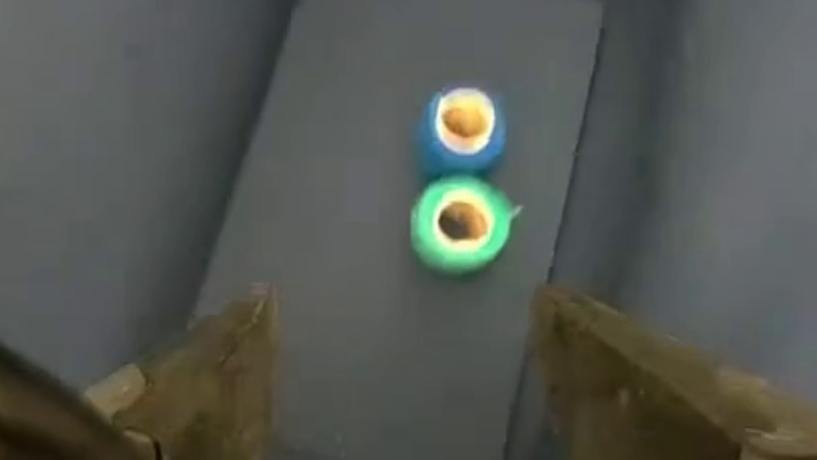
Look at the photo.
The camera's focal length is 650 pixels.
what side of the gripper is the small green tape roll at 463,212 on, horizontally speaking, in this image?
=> Right
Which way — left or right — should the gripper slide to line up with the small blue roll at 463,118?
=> Right
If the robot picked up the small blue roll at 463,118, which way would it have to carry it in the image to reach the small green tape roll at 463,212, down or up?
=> Down
